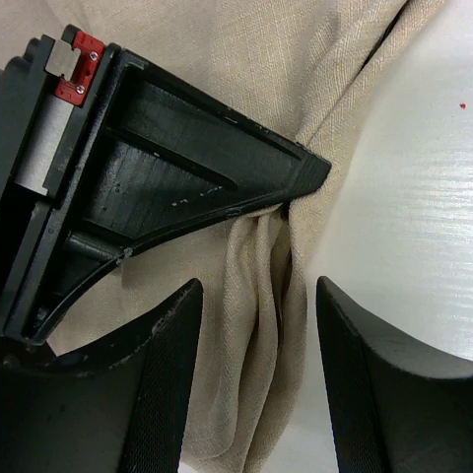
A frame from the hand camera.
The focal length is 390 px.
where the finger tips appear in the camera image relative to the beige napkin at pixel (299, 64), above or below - below
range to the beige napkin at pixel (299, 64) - 17.3 centimetres
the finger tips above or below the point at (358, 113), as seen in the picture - below
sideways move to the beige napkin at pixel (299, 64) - 2.0 centimetres right
